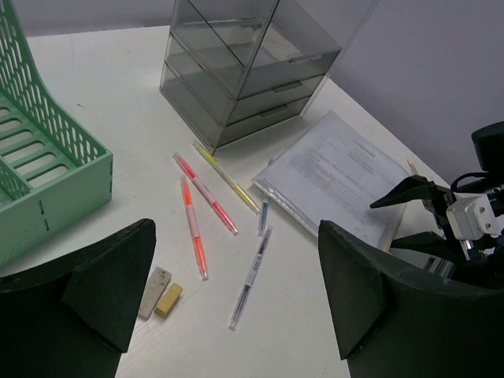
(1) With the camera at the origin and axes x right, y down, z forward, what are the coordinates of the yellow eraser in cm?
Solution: (-8.4, 11.8, 32.8)
